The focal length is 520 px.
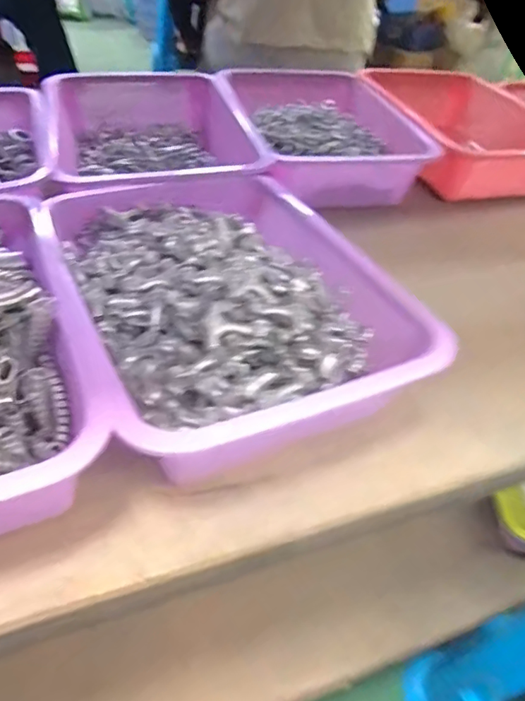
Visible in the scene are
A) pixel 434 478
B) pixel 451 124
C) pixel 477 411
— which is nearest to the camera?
pixel 434 478

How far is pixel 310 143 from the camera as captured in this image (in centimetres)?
61.3

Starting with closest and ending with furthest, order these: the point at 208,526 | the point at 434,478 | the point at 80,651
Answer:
the point at 208,526
the point at 434,478
the point at 80,651

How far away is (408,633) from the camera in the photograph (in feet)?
1.99

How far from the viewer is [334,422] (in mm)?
376

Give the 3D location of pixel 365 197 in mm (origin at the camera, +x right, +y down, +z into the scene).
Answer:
(123, -181, 618)

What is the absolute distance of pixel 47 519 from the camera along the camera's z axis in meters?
0.30

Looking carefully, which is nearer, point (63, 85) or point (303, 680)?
point (303, 680)

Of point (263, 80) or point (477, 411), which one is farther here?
point (263, 80)

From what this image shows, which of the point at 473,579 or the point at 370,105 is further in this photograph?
the point at 370,105

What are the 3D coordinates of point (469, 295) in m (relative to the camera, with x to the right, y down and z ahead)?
(0.211, -0.056, 0.531)

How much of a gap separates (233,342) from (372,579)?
43.2 centimetres

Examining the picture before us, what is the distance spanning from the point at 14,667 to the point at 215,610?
21.6 cm

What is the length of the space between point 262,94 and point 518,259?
436 mm

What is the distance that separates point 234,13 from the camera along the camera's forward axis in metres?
1.18

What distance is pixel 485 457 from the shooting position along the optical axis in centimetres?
36.8

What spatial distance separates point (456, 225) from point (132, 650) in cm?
61.1

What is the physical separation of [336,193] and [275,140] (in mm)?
104

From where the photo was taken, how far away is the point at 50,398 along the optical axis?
0.998ft

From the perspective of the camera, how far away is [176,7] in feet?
7.44

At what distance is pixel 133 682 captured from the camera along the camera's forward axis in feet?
1.84

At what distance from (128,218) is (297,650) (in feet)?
1.62

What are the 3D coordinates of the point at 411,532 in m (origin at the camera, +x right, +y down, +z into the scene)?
(0.187, 0.228, 0.654)
